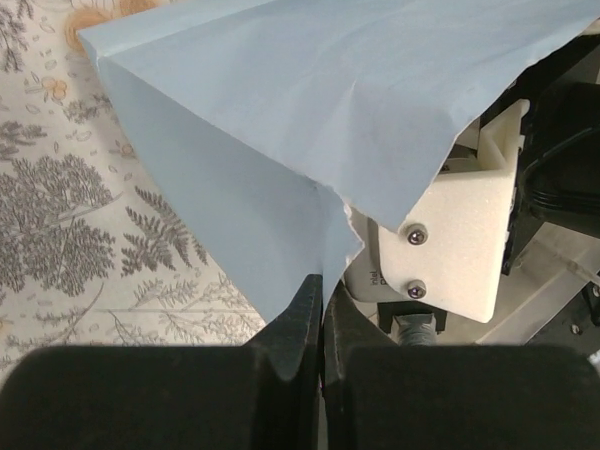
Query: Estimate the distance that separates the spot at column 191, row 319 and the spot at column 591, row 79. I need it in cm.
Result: 31.7 centimetres
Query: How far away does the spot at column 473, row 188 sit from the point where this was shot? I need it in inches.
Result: 4.3 inches
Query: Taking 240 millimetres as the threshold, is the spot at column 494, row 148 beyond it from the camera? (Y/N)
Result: N
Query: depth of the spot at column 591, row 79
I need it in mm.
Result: 156 millimetres
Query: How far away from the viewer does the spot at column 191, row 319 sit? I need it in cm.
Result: 36.1 centimetres
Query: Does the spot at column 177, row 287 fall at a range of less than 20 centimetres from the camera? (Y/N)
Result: N
